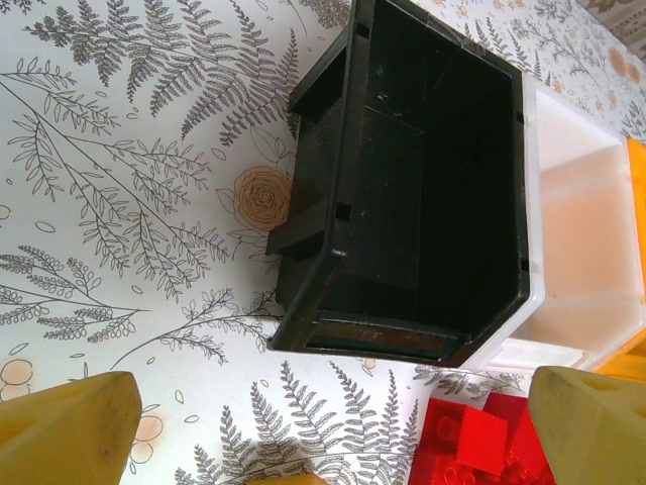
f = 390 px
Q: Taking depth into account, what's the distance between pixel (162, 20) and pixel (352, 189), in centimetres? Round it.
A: 15 centimetres
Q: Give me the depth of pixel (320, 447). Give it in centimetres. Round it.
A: 22 centimetres
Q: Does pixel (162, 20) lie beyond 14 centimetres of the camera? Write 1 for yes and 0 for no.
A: 1
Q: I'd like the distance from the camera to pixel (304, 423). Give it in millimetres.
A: 213 millimetres
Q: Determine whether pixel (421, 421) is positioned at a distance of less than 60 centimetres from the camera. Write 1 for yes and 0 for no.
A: 1
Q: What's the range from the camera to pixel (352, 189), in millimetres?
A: 161 millimetres
